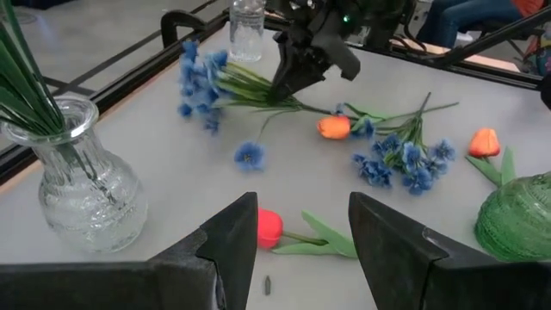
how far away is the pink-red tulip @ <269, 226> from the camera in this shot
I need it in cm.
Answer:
26 cm.
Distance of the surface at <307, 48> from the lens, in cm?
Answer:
34 cm.
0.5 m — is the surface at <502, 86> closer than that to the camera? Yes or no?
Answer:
No.
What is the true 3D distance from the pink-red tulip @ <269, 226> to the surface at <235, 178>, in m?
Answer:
0.09 m.
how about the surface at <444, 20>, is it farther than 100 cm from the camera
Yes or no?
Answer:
Yes.
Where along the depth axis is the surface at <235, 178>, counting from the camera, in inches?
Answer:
13 in.
